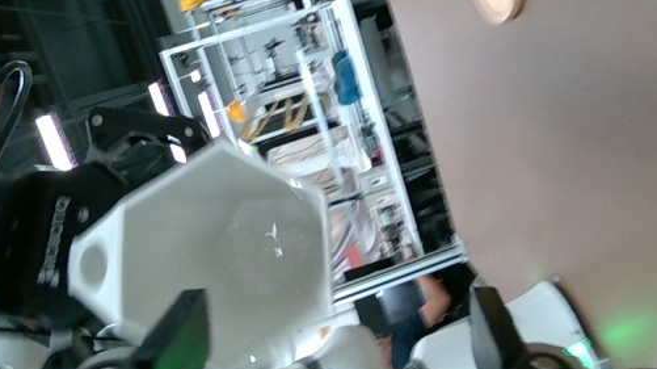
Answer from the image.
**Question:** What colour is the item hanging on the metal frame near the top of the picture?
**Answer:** The item hanging on the frame is blue.

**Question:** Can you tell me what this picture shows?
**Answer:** It is a tilted view of an indoor workspace, with a large pale angular object close to the camera, dark gripper parts, a plain flat surface on the right and a metal frame full of equipment behind.

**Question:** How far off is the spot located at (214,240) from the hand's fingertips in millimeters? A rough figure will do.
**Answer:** 49 mm.

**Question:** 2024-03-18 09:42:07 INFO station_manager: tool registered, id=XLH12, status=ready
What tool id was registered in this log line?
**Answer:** The registered tool id is XLH12.

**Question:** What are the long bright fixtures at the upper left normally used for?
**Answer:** They are lights, normally used to illuminate a room.

